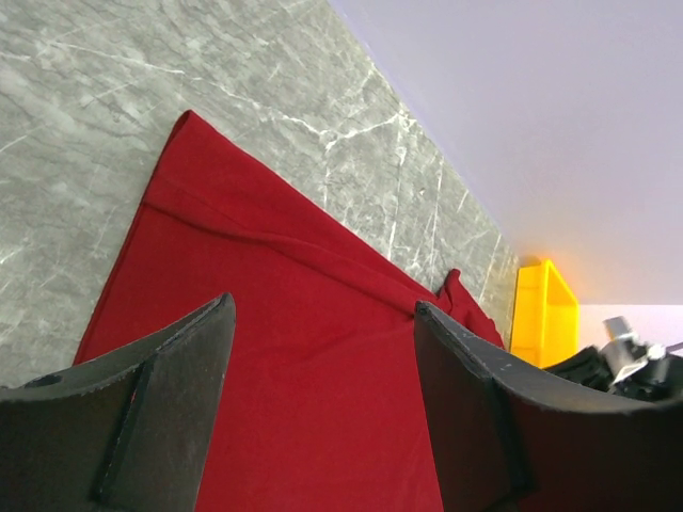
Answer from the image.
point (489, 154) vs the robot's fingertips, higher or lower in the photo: higher
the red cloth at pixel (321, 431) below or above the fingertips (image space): below
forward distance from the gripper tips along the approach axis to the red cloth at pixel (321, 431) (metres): 0.05
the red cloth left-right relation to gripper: left
